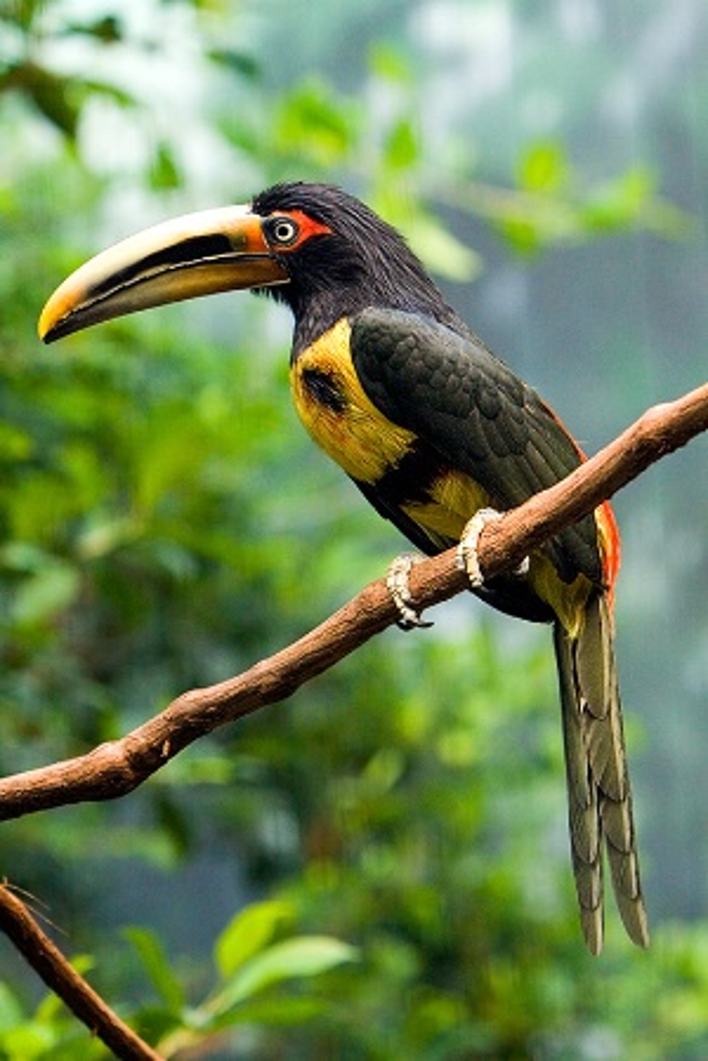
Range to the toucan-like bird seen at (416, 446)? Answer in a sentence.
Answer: By my estimate, the toucan-like bird seen at (416, 446) is 1050 mm from the camera.
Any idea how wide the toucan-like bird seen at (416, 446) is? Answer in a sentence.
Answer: The breadth of the toucan-like bird seen at (416, 446) is about 85 mm.
